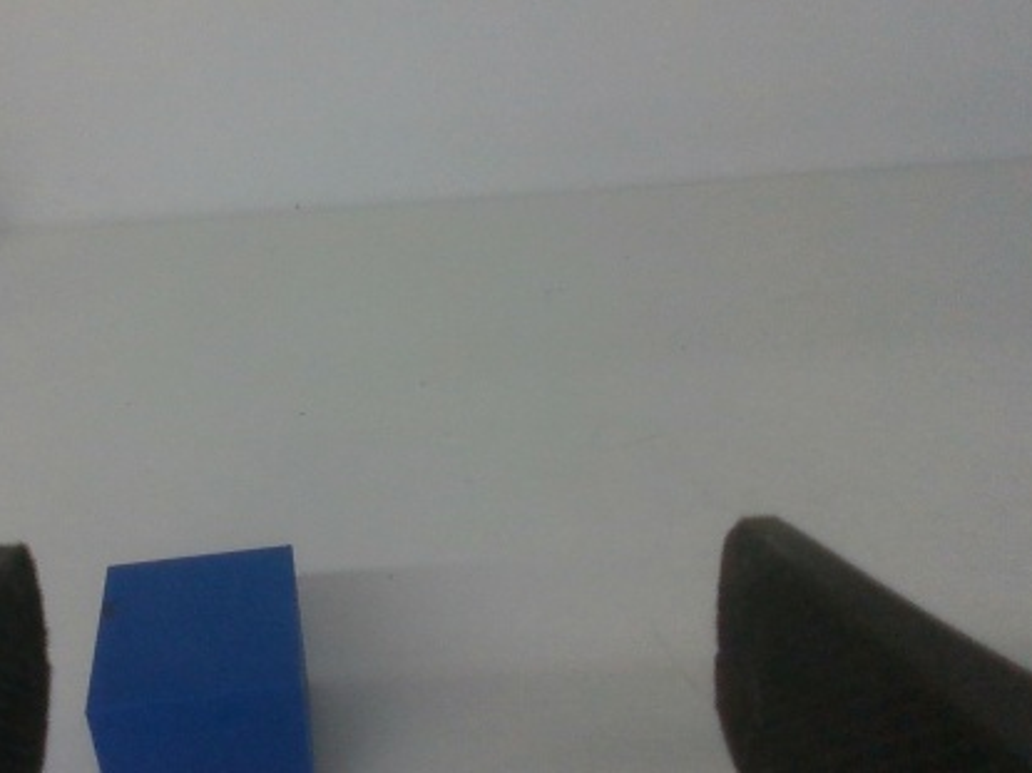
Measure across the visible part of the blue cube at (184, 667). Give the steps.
Real size: about 5.2 cm
Opposite edges: (92, 675), (303, 658)
Size in the image = sqrt((303 - 92)^2 + (675 - 658)^2) = 212 px
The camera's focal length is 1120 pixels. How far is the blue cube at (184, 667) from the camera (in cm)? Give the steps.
Depth = focal length * real size / size in the image = 1120 * 5.2 / 212 = 27.5 cm
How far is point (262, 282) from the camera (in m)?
0.586
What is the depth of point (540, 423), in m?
0.450
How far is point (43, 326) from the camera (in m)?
0.564
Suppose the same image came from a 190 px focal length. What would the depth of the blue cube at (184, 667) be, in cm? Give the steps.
Depth = focal length * real size / size in the image = 190 * 5.2 / 212 = 4.7 cm
